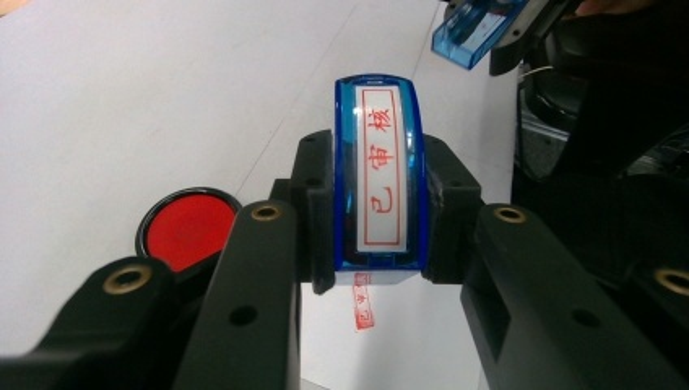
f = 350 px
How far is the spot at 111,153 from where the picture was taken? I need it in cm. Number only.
26.4

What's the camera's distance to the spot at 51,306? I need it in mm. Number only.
201

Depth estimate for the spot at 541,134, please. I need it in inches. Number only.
45.9

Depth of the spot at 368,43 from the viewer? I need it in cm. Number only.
37.7

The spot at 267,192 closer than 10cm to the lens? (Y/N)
N

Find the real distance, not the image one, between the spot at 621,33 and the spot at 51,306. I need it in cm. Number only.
42.2

